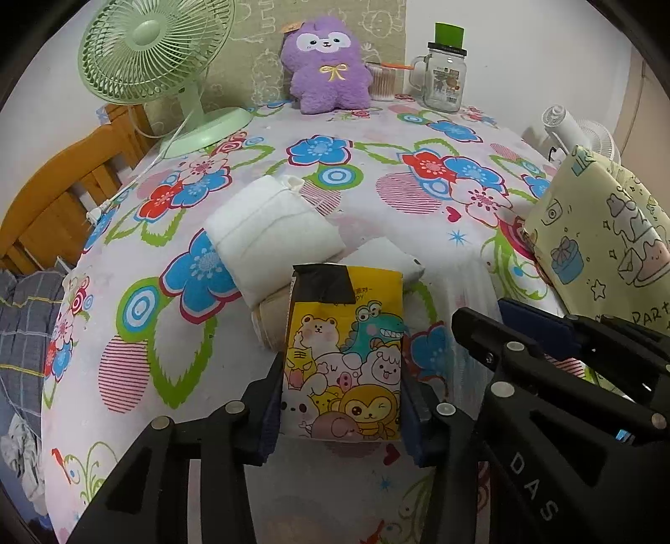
Q1. Give your best guess for how wide the yellow cartoon-printed tissue pack @ (340, 391) is. Tell me briefly.
A1. Just about 4.5 cm.

Q2. Please compare the yellow cartoon-printed tissue pack @ (340, 391) and the white cloth @ (266, 231) and say which is nearer to the camera. Tell me briefly.
A2. The yellow cartoon-printed tissue pack sits closer.

